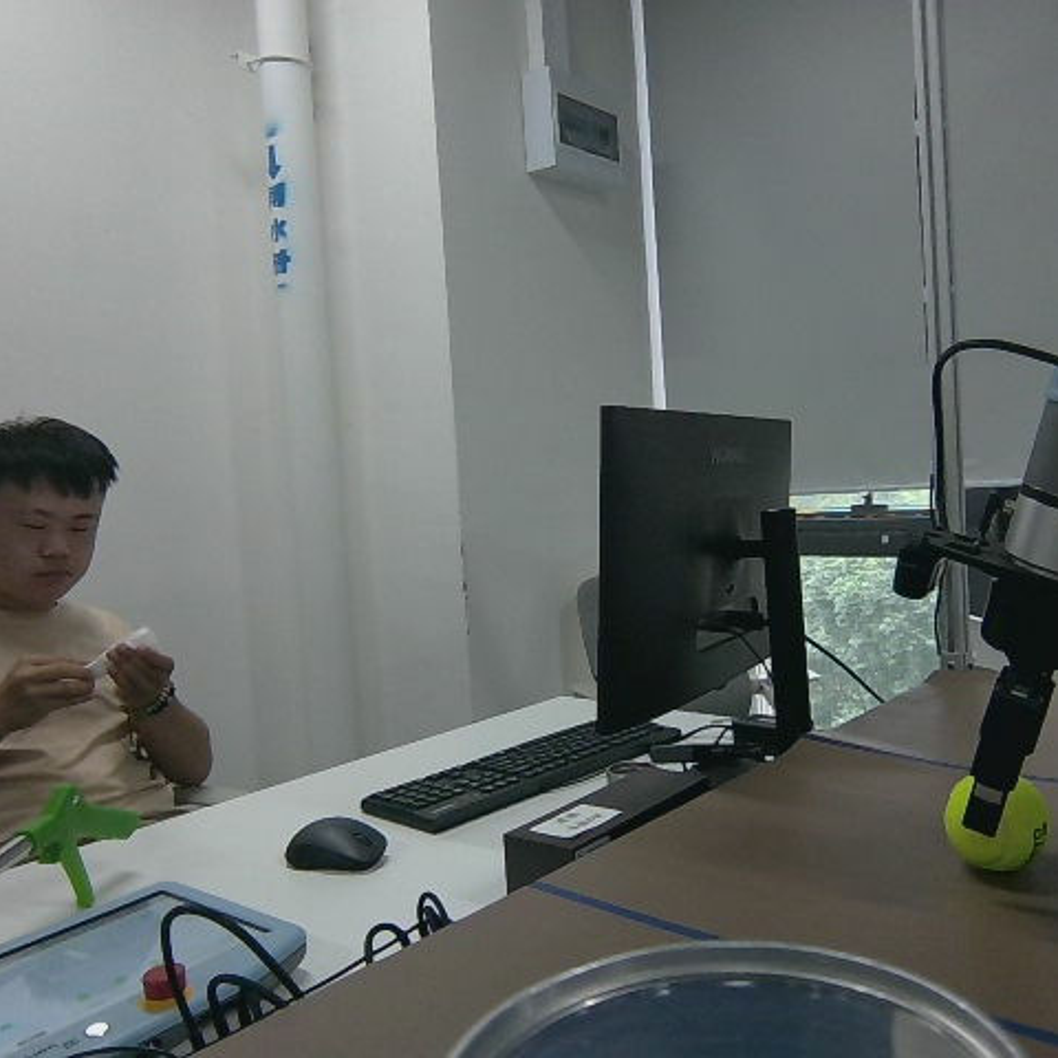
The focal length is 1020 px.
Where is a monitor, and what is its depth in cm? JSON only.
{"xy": [702, 567], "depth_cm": 112.8}
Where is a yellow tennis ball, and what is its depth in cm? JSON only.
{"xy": [1019, 838], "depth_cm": 67.2}
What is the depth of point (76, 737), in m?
1.355
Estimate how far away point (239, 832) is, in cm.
115.1
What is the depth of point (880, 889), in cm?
67.3
